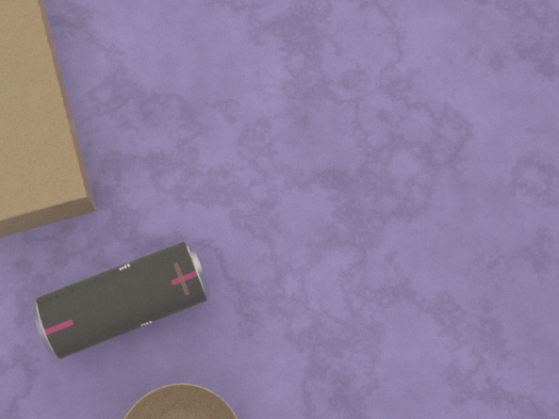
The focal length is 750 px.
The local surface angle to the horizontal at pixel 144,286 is 6°.
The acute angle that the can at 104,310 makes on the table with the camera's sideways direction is 23°.
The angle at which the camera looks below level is 74°.
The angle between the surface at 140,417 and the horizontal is 67°.
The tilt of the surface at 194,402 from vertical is 33°.
